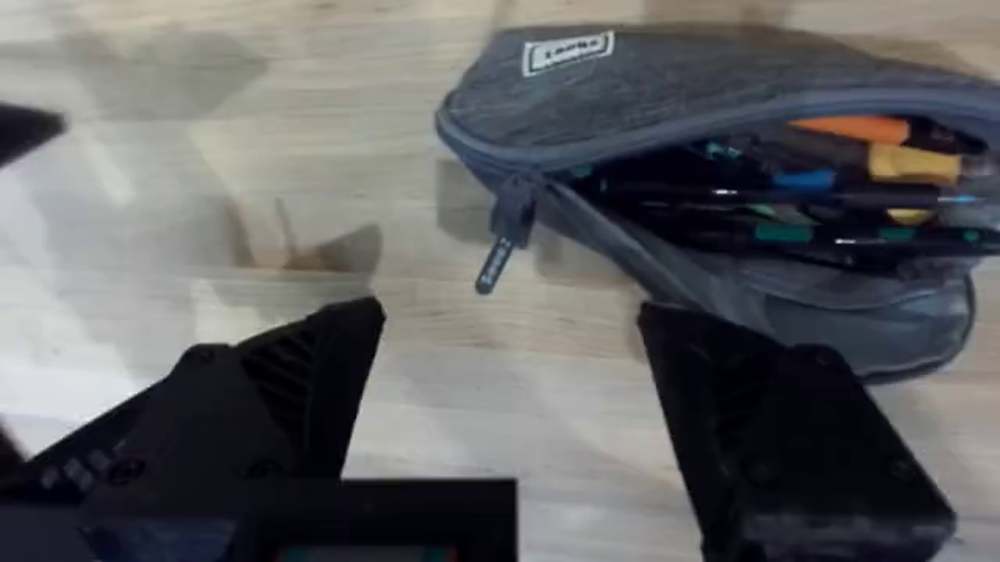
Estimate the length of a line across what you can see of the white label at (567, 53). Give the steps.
Real size: about 3.6 cm
Edges: (524, 60), (613, 47)
Size in the image = sqrt((613 - 524)^2 + (60 - 47)^2) = 90 px
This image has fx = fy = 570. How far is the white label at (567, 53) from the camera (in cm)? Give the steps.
Distance from the camera = focal length * real size / size in the image = 570 * 3.6 / 90 = 22.8 cm
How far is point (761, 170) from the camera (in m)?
0.23
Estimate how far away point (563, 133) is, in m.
0.20
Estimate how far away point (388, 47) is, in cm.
28.8
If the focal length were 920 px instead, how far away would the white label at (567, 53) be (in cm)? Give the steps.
Distance from the camera = focal length * real size / size in the image = 920 * 3.6 / 90 = 36.8 cm
